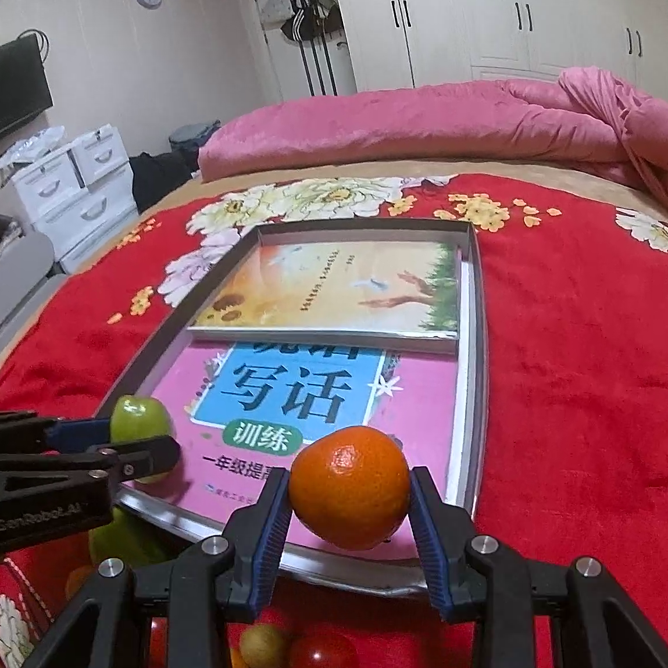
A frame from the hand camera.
The small orange at 350,482 and the green apple at 137,417 differ in depth, and the closer of them is the small orange.
Measured across, the small orange at 350,482 comes to 3.8 cm.
Seen from the camera, the red tomato at 321,661 lies at a depth of 10.7 cm.
